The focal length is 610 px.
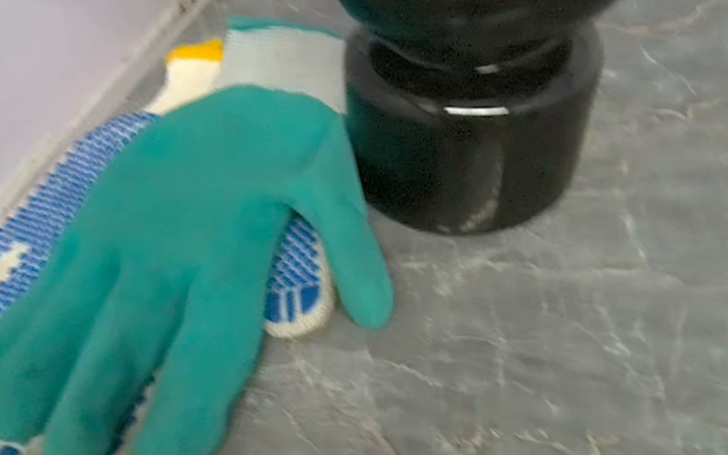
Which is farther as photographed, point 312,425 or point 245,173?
point 245,173

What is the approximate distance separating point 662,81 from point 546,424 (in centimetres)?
18.2

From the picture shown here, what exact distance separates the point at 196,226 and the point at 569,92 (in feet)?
0.44

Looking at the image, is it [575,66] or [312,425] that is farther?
[575,66]

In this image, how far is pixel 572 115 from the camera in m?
0.23

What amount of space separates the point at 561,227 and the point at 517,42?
0.240 ft

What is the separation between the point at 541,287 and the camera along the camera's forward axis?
8.71 inches

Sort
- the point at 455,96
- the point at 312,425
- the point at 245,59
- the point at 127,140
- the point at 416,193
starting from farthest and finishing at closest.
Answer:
1. the point at 245,59
2. the point at 127,140
3. the point at 416,193
4. the point at 455,96
5. the point at 312,425

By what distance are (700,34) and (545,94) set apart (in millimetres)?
157

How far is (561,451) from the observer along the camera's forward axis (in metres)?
0.18

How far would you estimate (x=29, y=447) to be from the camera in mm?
174

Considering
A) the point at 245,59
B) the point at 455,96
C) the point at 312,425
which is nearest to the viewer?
the point at 312,425

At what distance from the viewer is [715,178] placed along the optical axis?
0.840 feet

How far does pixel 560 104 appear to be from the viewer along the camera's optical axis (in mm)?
218

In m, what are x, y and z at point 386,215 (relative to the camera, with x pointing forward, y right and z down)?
(0.248, 0.008, -0.003)

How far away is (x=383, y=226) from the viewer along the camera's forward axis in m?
0.25

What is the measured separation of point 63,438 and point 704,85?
29.2 centimetres

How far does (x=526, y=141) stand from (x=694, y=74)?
13.1 centimetres

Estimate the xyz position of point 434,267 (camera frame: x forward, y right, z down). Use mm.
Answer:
(230, 25, 15)

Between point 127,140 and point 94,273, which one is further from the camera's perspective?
point 127,140

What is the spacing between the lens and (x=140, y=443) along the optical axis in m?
0.16

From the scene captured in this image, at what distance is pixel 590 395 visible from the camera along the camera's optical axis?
0.19m

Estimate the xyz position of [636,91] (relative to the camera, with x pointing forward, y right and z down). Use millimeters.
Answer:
(299, 119, -54)
